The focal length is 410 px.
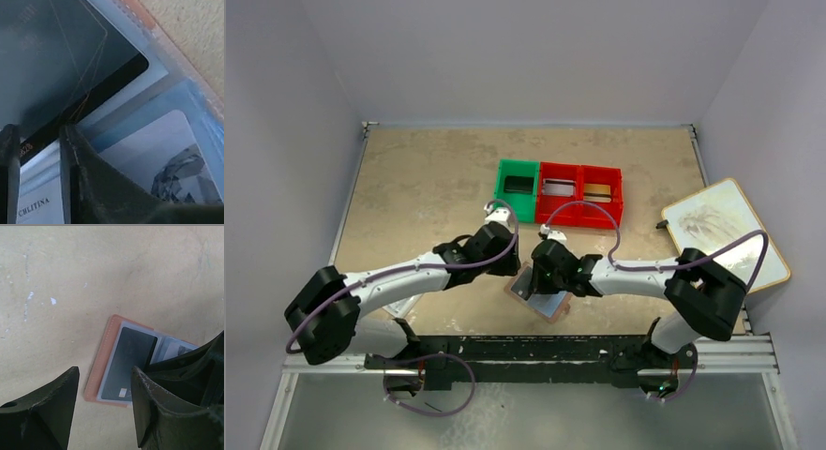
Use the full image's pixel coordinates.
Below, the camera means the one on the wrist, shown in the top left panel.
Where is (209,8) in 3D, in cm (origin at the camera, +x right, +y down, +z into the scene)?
(2.8, -3.0, 12.3)

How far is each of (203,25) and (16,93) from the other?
0.067 m

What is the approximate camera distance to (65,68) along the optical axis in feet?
0.449

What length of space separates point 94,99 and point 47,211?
55 mm

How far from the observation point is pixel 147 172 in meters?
0.132

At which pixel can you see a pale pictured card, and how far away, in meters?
[161,157], 0.131 meters

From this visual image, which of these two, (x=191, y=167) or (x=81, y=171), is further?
(x=191, y=167)

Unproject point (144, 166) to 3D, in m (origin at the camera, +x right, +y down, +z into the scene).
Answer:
(0.010, 0.017, 0.133)

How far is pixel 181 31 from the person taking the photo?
0.418 ft

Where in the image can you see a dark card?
[16,53]

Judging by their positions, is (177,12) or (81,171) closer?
(81,171)

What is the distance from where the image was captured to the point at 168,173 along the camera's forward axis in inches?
5.09

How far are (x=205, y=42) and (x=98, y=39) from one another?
32 millimetres

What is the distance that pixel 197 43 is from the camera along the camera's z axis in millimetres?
128

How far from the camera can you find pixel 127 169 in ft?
0.441

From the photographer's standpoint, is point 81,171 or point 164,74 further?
point 164,74

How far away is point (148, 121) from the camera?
13.3cm

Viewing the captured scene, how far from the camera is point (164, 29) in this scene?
12.8 cm

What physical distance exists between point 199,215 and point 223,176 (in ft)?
0.310
